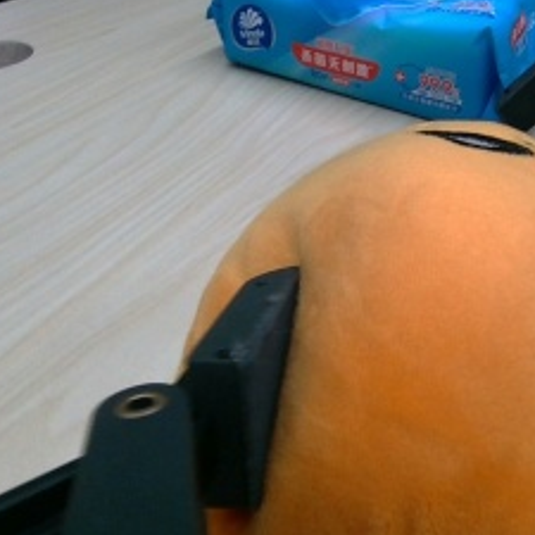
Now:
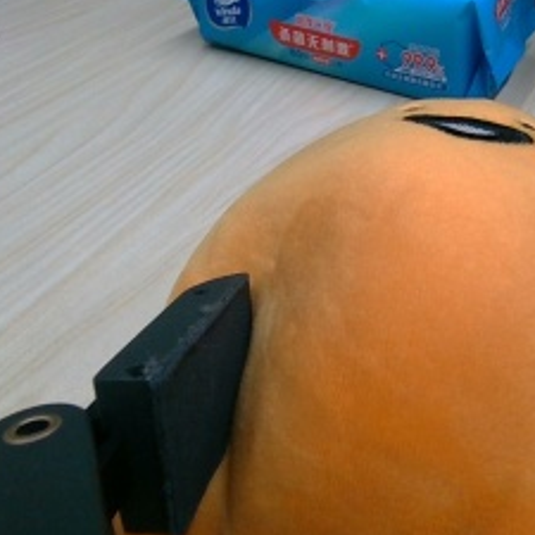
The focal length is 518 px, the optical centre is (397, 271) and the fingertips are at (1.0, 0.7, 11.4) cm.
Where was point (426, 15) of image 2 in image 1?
[443, 40]
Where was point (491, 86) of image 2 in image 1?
[503, 110]
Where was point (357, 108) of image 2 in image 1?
[374, 128]
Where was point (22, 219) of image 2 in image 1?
[50, 228]
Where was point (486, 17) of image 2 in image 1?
[501, 43]
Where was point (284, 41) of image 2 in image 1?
[305, 62]
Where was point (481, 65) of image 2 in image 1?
[495, 89]
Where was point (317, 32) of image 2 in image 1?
[337, 54]
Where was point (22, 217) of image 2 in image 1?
[50, 226]
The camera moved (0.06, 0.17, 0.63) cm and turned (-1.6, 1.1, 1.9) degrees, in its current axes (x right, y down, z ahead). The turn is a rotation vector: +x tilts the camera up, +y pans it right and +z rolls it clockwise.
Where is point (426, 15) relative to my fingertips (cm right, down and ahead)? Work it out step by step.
Same point in image 1: (443, 40)
Lens distortion: small
With the camera's turn undone = (443, 40) rotated by (1.6, -1.1, -1.9) degrees = (426, 22)
Shift in y = 22 - 15 = 7 px, too small to triangulate
Depth ≈ 27.5 cm
Right of the camera = (x - centre x) · depth / focal length = (426 - 397) · 27.5 / 518 = 1.5 cm
Down from the camera = (y - centre y) · depth / focal length = (15 - 271) · 27.5 / 518 = -13.6 cm
Offset = (right, down, depth) - fingertips = (1.5, -13.6, 27.5) - (1.0, 0.7, 11.4) = (0.5, -14.3, 16.1) cm
Between the fingers? no
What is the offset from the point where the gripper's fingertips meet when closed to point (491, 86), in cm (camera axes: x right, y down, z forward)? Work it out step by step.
Same point in image 1: (503, 110)
Lens distortion: small
With the camera's turn undone = (503, 110) rotated by (1.6, -1.1, -1.9) degrees = (488, 91)
Shift in y = 91 - 86 = 5 px, too small to triangulate
Depth ≈ 30.3 cm
Right of the camera = (x - centre x) · depth / focal length = (491 - 397) · 30.3 / 518 = 5.5 cm
Down from the camera = (y - centre y) · depth / focal length = (86 - 271) · 30.3 / 518 = -10.8 cm
Offset = (right, down, depth) - fingertips = (5.5, -10.8, 30.3) - (1.0, 0.7, 11.4) = (4.5, -11.5, 18.9) cm
Between the fingers? no
